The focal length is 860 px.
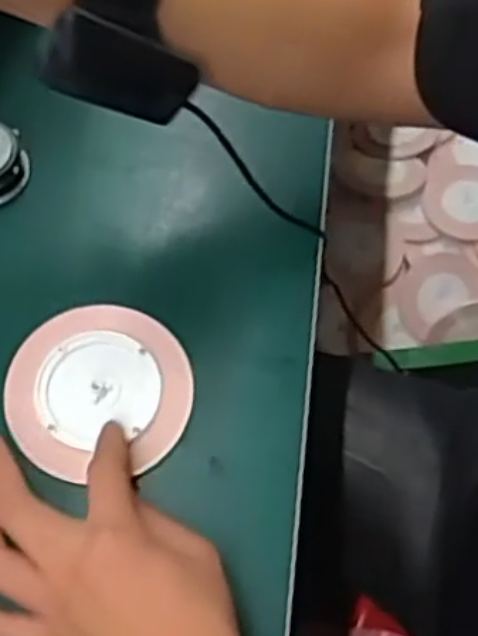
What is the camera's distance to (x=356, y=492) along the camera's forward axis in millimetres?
616

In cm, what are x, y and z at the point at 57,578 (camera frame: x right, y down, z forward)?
(-8.3, 11.9, 38.7)

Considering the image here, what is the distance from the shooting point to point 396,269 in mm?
1005

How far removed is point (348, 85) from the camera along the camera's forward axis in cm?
42.7

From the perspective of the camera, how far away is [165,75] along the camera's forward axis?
0.375 m

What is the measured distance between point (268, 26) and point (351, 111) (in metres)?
0.068

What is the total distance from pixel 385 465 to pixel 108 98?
358 millimetres

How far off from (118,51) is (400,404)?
1.196ft

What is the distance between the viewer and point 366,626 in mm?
665

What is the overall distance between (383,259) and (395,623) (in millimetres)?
470

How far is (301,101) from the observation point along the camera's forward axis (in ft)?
1.433

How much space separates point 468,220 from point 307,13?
63.7 cm

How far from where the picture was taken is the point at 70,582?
1.259 feet

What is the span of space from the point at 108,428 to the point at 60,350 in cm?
5.6

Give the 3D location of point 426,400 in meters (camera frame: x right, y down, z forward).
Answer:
(0.137, 0.061, 0.645)

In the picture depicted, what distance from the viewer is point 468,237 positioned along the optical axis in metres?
1.002

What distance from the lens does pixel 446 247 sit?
1005mm

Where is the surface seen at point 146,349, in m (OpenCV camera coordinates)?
(-0.052, 0.017, 0.477)
